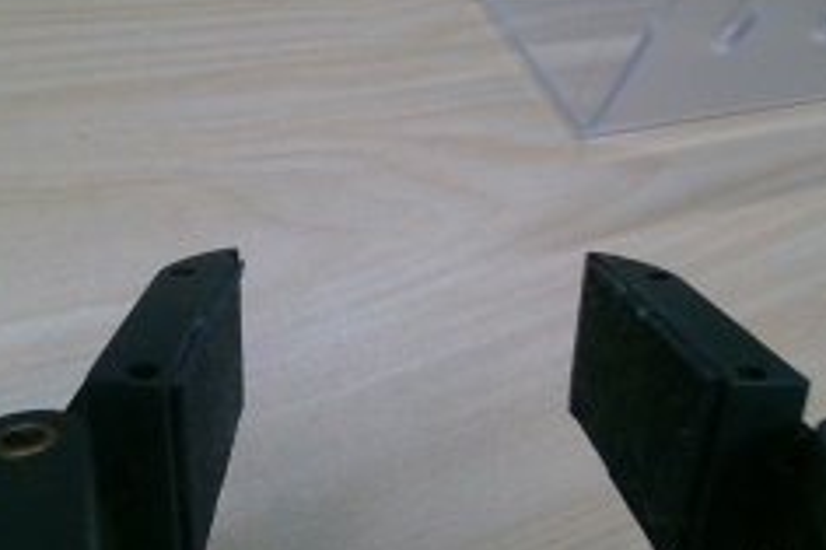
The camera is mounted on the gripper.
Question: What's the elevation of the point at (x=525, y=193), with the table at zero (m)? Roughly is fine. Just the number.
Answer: 0.00

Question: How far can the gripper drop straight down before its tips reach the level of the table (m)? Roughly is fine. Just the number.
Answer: 0.04

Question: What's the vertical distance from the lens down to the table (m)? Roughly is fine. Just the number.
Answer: 0.13

